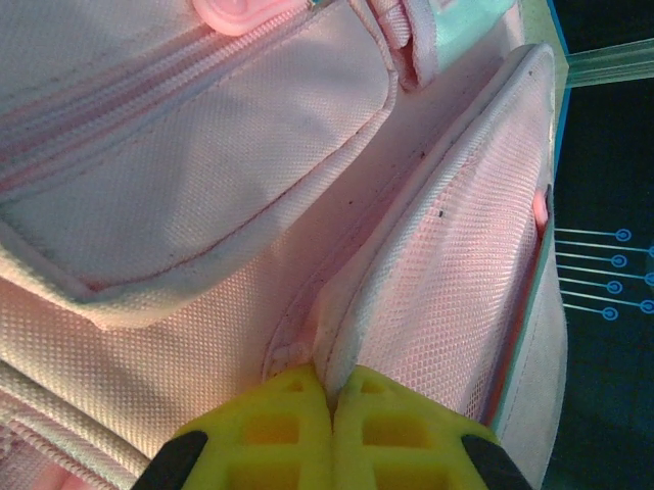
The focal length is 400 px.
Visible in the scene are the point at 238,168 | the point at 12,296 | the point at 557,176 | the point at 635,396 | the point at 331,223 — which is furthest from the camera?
the point at 557,176

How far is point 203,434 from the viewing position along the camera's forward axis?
63mm

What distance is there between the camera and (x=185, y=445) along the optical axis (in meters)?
0.060

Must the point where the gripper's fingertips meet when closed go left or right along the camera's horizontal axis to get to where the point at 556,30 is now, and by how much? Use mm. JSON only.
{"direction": "right", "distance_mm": 291}

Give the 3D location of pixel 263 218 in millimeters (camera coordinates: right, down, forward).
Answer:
(-17, -7, 105)

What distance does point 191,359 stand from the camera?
0.309ft

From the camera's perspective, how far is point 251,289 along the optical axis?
0.105 m

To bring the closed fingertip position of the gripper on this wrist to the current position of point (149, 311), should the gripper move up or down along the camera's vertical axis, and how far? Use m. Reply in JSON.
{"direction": "up", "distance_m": 0.019}

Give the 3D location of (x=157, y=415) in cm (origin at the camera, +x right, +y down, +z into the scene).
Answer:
(-3.8, 3.9, 9.0)

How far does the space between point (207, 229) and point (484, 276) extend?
9.7 cm

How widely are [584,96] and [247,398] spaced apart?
736mm

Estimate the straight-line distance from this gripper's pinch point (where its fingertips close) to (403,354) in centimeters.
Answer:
2.6

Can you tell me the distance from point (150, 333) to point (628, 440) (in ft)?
2.082

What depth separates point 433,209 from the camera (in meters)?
0.115

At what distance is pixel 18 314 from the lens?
75mm

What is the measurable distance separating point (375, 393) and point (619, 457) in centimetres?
61.3

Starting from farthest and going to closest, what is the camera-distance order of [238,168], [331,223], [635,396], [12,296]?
[635,396] > [331,223] > [238,168] > [12,296]

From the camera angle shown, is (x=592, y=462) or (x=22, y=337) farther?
(x=592, y=462)

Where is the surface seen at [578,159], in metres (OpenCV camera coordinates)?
(0.388, -0.131, 0.607)

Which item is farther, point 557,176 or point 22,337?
point 557,176

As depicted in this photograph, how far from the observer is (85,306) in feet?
0.256

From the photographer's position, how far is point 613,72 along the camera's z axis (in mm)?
578

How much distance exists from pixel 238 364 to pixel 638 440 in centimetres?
61.2

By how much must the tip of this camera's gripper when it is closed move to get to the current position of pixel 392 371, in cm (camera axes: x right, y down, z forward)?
(1.6, 0.0, 1.4)

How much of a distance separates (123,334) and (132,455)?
0.089ft

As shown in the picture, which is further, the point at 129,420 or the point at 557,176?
the point at 557,176

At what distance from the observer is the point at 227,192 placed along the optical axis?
99mm
